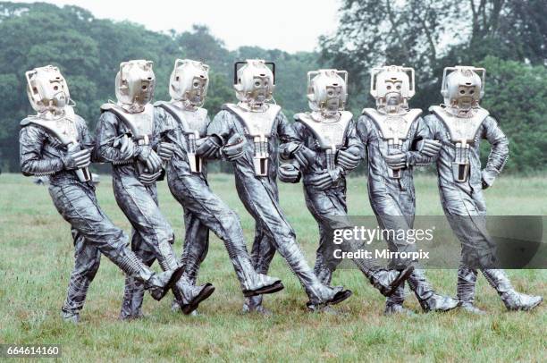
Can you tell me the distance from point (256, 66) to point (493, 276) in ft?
12.6

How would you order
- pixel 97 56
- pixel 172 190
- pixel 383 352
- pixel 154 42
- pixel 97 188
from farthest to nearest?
pixel 154 42, pixel 97 56, pixel 97 188, pixel 172 190, pixel 383 352

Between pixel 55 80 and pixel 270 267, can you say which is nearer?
pixel 55 80

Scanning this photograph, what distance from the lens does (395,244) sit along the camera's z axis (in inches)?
404

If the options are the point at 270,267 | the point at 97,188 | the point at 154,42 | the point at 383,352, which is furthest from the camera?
the point at 154,42

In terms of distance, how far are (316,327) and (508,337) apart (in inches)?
80.6

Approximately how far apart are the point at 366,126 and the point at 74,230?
3.70 meters

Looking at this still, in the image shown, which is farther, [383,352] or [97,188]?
[97,188]

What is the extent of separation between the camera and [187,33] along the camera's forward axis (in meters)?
73.8

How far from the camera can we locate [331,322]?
32.3 ft

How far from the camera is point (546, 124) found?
34.8m

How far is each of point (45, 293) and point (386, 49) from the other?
30.9 metres

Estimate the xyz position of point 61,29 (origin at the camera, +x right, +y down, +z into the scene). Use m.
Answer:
(-14.00, -10.05, 56.75)

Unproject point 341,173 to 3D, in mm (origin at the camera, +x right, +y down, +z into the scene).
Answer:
(822, -91, 10344)

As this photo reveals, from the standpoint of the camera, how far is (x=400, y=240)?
10180mm

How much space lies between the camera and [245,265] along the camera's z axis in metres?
9.89

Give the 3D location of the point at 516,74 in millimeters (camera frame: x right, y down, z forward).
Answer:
(9854, -4337, 34938)

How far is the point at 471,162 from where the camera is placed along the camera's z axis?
34.2ft

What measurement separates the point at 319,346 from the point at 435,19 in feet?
113

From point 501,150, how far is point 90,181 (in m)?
4.99

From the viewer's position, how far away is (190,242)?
10648 mm

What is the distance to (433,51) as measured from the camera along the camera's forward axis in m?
40.6

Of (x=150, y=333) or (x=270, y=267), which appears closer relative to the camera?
(x=150, y=333)
